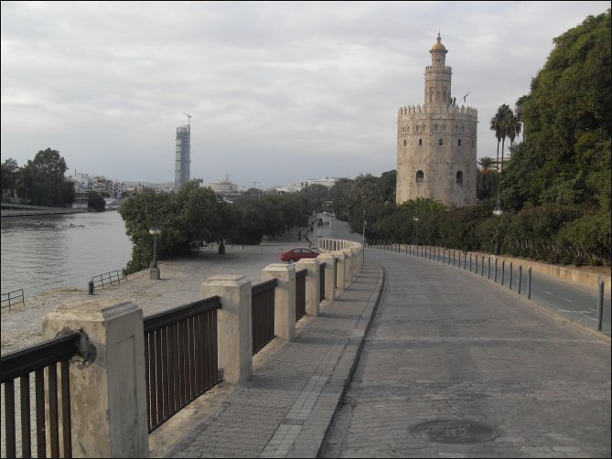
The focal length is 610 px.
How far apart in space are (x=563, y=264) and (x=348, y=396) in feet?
54.8

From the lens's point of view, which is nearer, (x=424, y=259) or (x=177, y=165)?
(x=177, y=165)

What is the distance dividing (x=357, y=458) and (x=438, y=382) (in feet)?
8.58

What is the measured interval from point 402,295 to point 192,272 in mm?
37251

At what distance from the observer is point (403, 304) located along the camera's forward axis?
53.6ft

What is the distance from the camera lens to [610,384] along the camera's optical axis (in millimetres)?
2908

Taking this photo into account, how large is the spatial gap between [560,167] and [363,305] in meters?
22.8

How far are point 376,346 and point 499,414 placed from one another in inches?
177

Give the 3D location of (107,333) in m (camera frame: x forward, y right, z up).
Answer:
(4.23, -1.38, -0.72)

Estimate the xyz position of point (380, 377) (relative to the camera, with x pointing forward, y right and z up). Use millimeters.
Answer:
(7996, 973, -1940)

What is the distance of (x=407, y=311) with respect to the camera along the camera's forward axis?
14.7 meters

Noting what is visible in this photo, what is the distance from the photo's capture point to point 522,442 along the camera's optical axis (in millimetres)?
4875

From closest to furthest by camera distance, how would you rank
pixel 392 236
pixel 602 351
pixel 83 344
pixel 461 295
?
pixel 602 351 < pixel 83 344 < pixel 461 295 < pixel 392 236

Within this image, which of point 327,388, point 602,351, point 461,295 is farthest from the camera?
point 461,295

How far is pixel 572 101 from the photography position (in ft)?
70.7

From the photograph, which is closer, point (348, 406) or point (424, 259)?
point (348, 406)

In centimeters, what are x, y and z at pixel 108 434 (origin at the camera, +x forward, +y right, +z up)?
(430, -140, -145)

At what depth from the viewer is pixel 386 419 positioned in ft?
19.9

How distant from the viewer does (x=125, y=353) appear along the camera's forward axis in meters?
4.53

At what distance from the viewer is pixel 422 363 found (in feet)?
28.1

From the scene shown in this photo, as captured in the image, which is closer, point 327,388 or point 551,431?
point 551,431

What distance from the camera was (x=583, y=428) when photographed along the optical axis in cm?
344

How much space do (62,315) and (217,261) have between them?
186 feet
